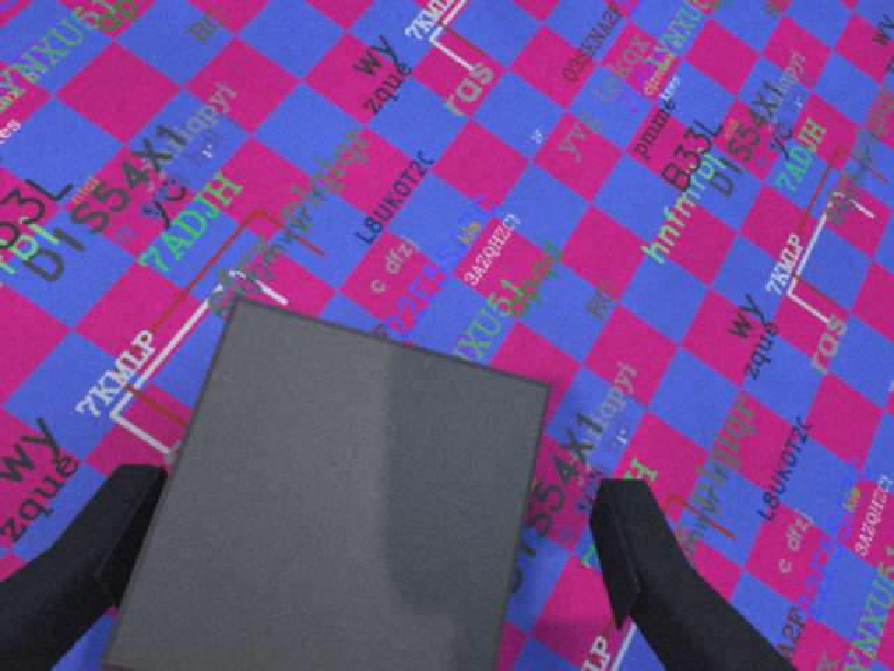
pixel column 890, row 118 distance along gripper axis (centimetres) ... 15
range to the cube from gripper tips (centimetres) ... 3
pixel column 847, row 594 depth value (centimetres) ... 16
